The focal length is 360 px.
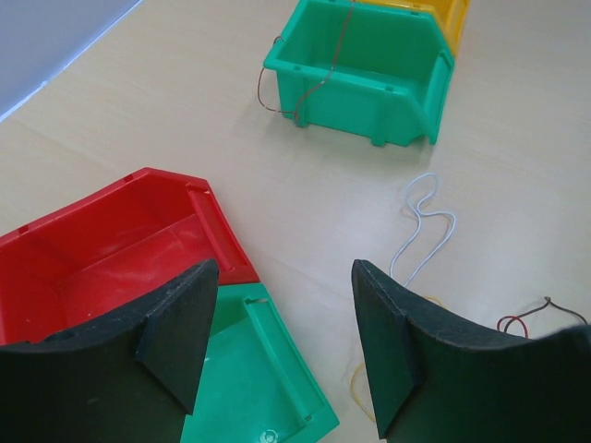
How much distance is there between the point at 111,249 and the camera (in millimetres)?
341

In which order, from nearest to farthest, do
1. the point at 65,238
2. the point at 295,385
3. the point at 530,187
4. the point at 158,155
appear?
1. the point at 295,385
2. the point at 65,238
3. the point at 530,187
4. the point at 158,155

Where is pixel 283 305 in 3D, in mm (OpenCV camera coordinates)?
(-13, 70, 319)

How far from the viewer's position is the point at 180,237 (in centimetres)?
35.3

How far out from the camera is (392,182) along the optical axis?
37.0cm

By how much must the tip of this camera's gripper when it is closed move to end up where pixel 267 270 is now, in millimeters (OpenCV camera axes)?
(-23, 25, 185)

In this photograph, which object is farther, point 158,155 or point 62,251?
point 158,155

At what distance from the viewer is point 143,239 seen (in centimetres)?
35.3

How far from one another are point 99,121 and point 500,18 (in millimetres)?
533

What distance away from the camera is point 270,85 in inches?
17.42

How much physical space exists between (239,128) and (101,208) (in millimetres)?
180

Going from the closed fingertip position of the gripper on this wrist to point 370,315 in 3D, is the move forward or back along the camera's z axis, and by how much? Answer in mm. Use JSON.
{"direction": "back", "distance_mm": 39}

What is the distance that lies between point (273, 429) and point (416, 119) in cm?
29.7

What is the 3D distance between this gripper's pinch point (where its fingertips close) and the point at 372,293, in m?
0.051

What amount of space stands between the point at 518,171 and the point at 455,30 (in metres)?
0.179

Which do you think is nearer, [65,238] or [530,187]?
[65,238]

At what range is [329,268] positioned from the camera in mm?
333

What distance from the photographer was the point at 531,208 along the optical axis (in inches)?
13.69

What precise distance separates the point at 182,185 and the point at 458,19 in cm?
36.8

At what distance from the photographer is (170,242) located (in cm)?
35.1

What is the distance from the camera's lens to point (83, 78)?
46.9 cm

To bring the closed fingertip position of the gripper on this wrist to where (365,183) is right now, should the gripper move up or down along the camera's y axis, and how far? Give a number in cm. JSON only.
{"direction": "up", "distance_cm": 6.1}

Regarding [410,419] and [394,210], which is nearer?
[410,419]

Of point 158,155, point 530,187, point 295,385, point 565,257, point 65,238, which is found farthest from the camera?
point 158,155

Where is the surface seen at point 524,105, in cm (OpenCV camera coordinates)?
(25.7, -13.7, 40.5)

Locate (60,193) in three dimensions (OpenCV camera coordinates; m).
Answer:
(-0.258, -0.036, 0.388)

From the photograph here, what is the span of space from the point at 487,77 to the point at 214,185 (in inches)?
13.57
